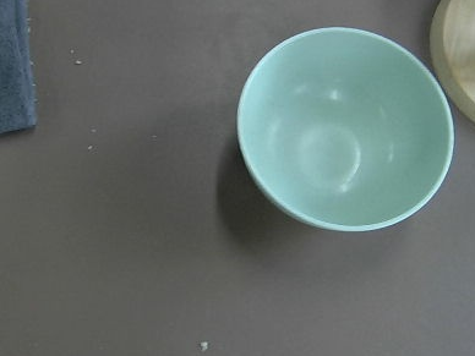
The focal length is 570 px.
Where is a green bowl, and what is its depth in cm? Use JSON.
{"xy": [345, 121], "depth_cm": 39.4}
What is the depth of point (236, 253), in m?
0.383
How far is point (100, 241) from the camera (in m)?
0.383
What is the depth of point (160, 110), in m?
0.411
